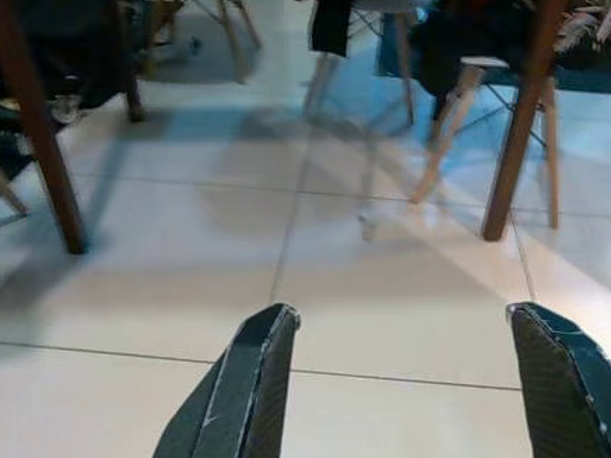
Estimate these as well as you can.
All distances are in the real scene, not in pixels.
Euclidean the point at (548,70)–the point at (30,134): 0.99 m
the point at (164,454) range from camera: 0.08 m
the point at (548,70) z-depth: 1.03 m
